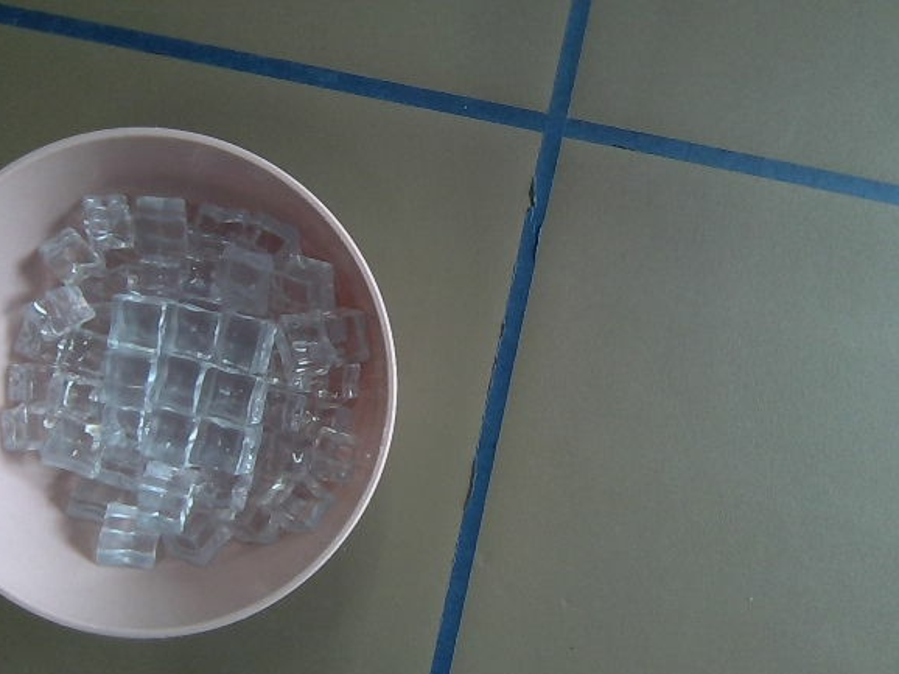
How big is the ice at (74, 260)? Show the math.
Actual span ≈ 2.1 cm
Edge pixels: (58, 235), (84, 275)
Apparent span = sqrt((84 - 58)^2 + (275 - 235)^2) = 48 px
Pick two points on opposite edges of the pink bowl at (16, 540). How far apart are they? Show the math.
Actual span ≈ 20.1 cm
Edge pixels: (176, 131), (176, 634)
Apparent span = 634 - 131 = 503 px
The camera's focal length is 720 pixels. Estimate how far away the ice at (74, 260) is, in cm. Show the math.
Distance = focal length * actual span / apparent span = 720 * 2.1 / 48 = 31.5 cm
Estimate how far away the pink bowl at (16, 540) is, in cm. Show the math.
Distance = focal length * actual span / apparent span = 720 * 20.1 / 503 = 28.8 cm
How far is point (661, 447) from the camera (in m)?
0.377
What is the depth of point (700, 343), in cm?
37.6
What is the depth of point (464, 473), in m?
0.378
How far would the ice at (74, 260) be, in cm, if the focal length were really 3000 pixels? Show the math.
Distance = focal length * actual span / apparent span = 3000 * 2.1 / 48 = 131.2 cm
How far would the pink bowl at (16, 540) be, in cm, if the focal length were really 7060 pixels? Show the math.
Distance = focal length * actual span / apparent span = 7060 * 20.1 / 503 = 282.1 cm
